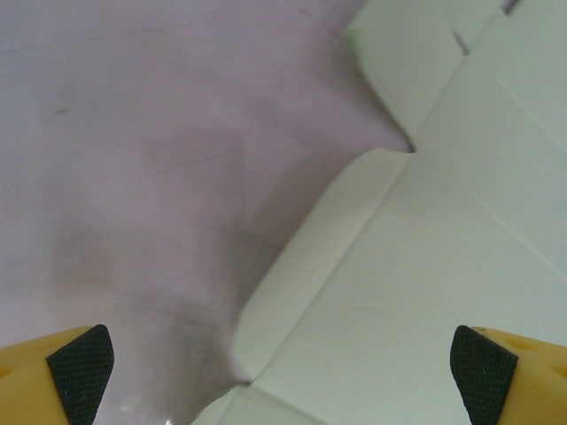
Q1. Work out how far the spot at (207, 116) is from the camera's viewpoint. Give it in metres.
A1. 0.107

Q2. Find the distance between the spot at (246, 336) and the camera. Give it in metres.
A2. 0.120

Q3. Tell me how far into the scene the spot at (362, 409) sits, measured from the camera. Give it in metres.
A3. 0.136

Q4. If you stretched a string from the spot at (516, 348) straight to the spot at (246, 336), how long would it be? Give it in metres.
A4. 0.079

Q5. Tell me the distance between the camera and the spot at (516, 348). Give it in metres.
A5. 0.074

